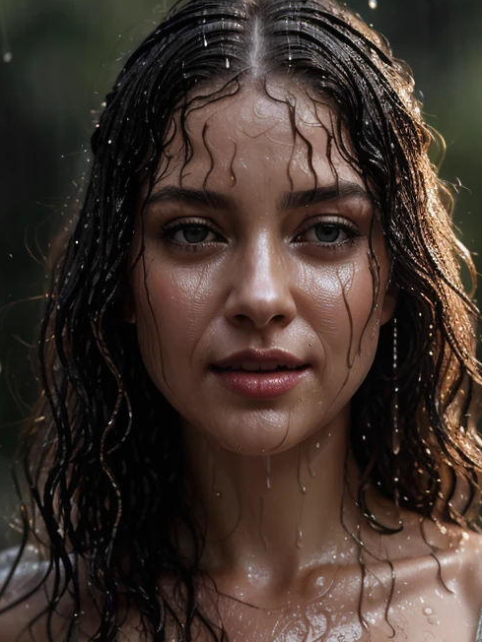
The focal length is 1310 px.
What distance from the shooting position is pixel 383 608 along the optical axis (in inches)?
92.9

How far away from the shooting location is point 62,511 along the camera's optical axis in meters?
2.54

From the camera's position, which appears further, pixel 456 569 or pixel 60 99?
pixel 60 99

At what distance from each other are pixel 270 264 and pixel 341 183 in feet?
0.64

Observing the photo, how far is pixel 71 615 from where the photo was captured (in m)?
2.51

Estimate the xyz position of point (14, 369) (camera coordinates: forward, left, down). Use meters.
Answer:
(5.32, 0.92, 0.20)

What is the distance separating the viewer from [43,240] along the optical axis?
250 inches

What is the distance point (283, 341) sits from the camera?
7.11 ft

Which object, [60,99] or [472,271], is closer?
[472,271]

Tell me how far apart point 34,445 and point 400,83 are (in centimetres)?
107

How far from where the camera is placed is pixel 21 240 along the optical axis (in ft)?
18.4

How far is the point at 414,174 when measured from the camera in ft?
7.71

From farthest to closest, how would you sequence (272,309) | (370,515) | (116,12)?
(116,12) → (370,515) → (272,309)

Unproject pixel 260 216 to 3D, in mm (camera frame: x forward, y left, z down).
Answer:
(2160, -33, -173)

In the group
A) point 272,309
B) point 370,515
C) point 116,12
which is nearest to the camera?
point 272,309

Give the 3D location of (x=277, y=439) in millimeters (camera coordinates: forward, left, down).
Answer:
(2208, -62, 201)

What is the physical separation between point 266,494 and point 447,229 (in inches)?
24.1

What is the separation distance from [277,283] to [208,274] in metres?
0.13

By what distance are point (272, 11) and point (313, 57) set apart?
0.14 m

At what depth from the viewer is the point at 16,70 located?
550cm

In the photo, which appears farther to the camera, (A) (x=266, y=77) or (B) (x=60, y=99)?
(B) (x=60, y=99)

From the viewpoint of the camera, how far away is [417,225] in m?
2.33

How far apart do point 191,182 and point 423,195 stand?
0.46 meters
